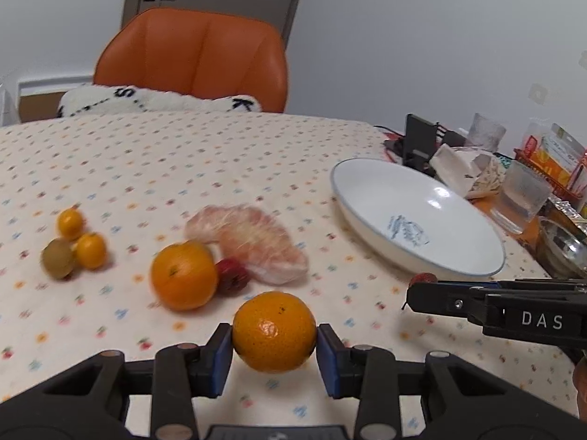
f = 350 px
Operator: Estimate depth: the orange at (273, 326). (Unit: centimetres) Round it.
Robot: 14 centimetres
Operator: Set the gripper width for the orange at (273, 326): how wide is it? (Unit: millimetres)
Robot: 36 millimetres
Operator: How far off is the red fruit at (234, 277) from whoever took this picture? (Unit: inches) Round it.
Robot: 9 inches
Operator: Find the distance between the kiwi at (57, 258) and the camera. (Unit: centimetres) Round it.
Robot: 20 centimetres
